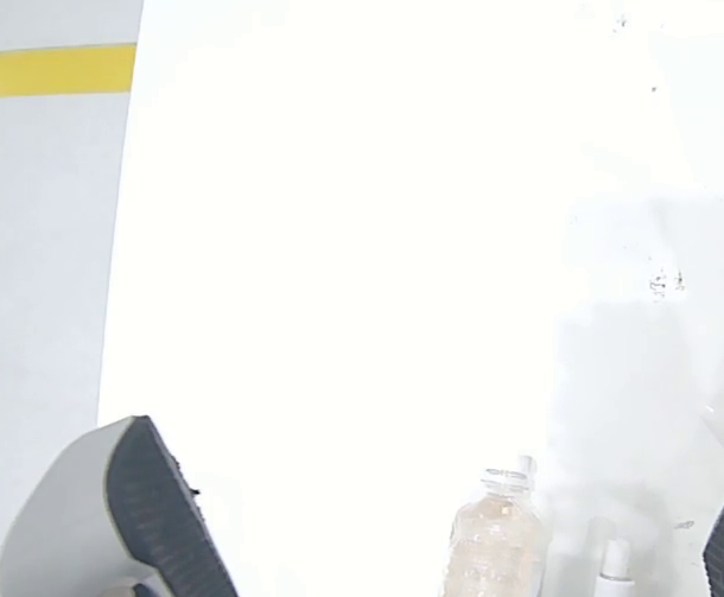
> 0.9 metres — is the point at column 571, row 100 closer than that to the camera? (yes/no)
Yes.
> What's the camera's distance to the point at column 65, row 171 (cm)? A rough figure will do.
About 127 centimetres.
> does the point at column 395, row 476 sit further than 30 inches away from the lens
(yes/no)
No.
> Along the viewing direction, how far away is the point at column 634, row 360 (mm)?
About 370 millimetres.
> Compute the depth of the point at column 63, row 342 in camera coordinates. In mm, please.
About 1186 millimetres.
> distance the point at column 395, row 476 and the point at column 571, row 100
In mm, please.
About 295 millimetres.
